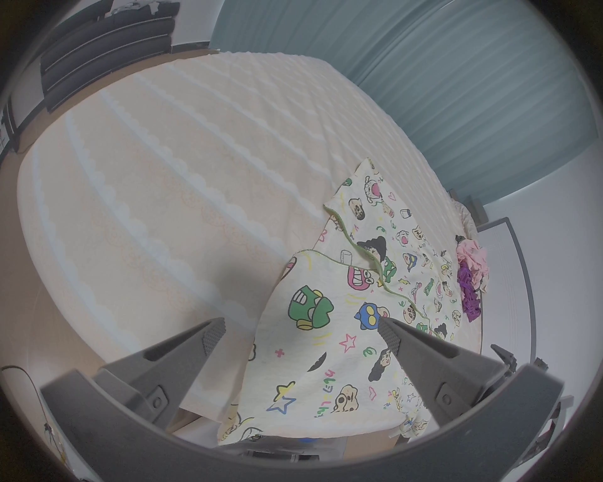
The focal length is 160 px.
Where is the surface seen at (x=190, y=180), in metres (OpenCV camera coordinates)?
(-0.117, -0.064, 0.146)

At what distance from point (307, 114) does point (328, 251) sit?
0.308 m

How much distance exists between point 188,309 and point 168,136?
0.203 metres

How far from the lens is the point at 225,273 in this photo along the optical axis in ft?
0.453

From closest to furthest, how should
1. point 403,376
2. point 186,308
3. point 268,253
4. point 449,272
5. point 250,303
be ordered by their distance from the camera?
point 186,308 → point 250,303 → point 268,253 → point 403,376 → point 449,272

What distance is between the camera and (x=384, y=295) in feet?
0.737

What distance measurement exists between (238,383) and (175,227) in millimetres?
153

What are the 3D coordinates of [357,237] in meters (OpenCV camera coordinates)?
(0.084, -0.005, 0.234)

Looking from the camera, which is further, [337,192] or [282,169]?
[337,192]

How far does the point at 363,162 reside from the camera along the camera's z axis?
1.031 ft

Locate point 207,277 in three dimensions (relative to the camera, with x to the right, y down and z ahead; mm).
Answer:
(-82, 32, 129)

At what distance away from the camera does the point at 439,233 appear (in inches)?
19.99

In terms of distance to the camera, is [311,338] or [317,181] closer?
[311,338]

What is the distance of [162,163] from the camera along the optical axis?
0.134m

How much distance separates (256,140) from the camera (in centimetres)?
20.8

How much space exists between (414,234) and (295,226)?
1.071 ft

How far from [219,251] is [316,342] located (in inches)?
5.22

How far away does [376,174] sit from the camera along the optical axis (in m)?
0.332

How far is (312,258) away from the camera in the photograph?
0.181 meters

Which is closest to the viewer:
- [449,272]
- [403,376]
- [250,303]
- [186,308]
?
[186,308]

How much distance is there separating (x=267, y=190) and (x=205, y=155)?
8.7 cm

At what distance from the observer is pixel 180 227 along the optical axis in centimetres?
12.9

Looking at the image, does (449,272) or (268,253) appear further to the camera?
(449,272)
